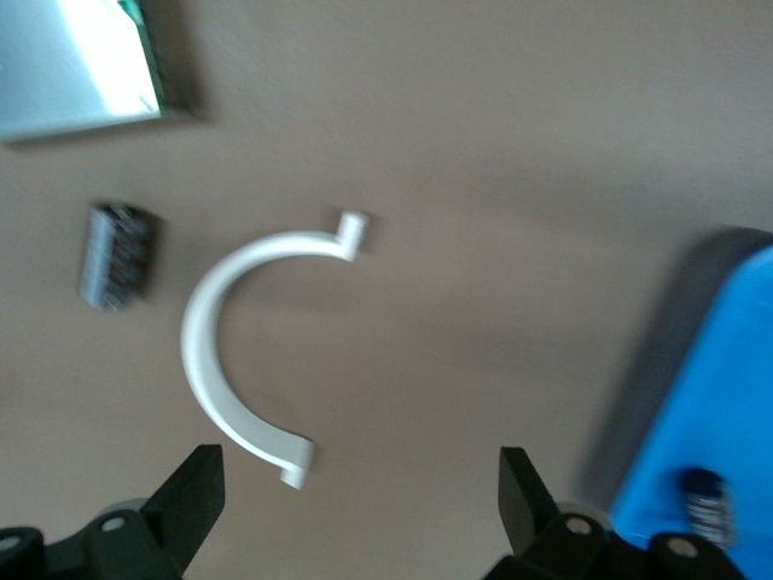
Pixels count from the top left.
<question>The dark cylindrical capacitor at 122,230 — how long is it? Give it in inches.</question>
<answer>Approximately 2.7 inches.</answer>
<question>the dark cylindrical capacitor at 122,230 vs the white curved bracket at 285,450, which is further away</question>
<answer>The white curved bracket.</answer>
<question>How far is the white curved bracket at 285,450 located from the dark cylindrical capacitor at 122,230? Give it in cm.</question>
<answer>Approximately 17.8 centimeters.</answer>
